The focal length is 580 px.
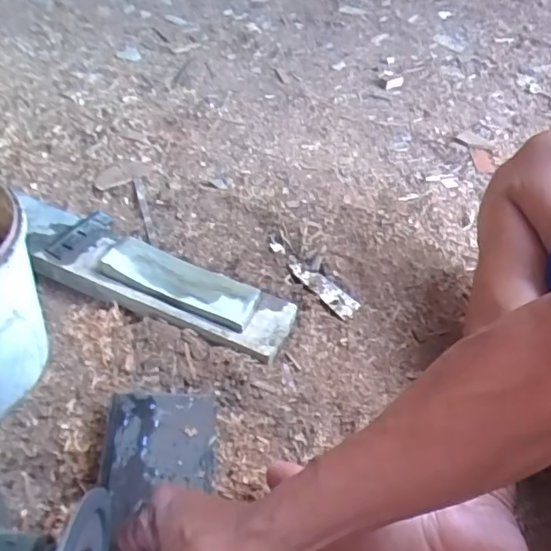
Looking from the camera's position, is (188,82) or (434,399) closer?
(434,399)

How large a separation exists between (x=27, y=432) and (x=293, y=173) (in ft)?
1.674

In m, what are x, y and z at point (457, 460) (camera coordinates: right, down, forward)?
(0.107, 0.108, 0.341)

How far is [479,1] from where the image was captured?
49.07 inches

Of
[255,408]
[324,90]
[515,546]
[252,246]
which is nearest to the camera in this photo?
[515,546]

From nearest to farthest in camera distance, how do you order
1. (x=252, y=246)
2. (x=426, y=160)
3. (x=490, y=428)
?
(x=490, y=428), (x=252, y=246), (x=426, y=160)

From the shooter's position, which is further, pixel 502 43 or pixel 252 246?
pixel 502 43

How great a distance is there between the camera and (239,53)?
1.133 meters

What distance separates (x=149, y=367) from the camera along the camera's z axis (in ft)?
1.975

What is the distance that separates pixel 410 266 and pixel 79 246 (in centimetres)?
40.4

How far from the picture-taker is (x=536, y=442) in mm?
335

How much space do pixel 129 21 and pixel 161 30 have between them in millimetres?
76

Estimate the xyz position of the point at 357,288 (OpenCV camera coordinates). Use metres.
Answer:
(0.100, 0.016, 0.713)

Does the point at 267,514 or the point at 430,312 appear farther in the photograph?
the point at 430,312

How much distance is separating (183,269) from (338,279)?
192mm

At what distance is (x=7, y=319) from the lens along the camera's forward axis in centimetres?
50.0

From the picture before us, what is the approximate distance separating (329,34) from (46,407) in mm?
926

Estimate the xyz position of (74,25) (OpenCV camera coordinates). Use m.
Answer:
(-0.399, -0.496, 1.158)

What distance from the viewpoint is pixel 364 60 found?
1104 mm

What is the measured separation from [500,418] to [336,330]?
334mm

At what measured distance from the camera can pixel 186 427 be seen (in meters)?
0.522

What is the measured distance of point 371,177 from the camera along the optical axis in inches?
34.31

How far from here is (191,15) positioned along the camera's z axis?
125.0 centimetres
